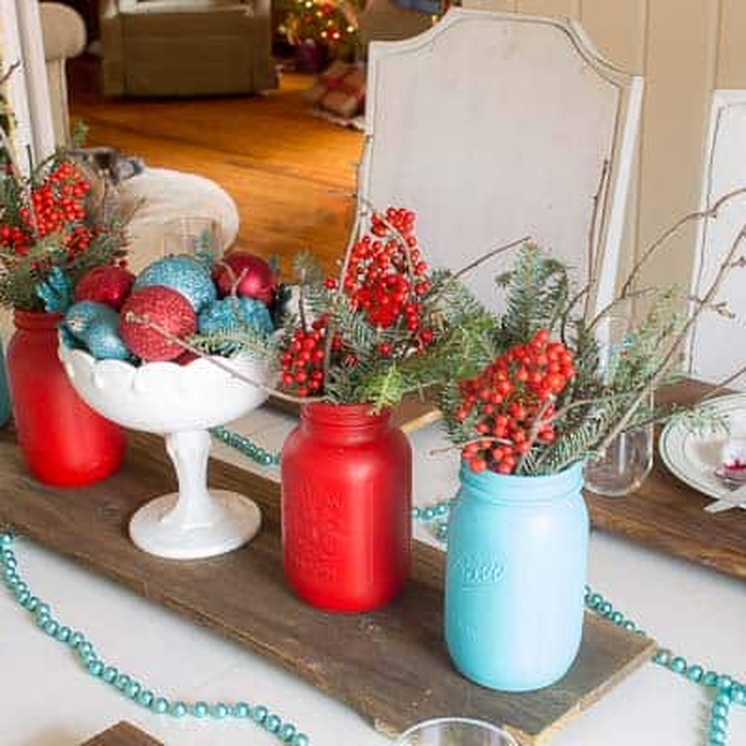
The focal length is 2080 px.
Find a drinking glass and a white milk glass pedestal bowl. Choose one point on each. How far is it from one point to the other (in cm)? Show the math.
Drinking glass: pixel (627, 442), depth ≈ 174.0 cm
White milk glass pedestal bowl: pixel (183, 442), depth ≈ 168.8 cm
Offset in the image plane ≈ 36.5 cm
Depth offset = 174.0 − 168.8 = 5.2 cm
Distance = √(offset in the image plane² + depth offset²) = √(36.5² + 5.2²) = 36.9 cm
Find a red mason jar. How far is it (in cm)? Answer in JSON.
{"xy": [345, 508], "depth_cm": 155.3}
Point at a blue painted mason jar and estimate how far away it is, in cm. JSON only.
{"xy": [515, 579], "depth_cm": 146.0}
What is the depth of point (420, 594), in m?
1.609
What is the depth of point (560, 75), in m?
2.211
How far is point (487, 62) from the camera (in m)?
2.277
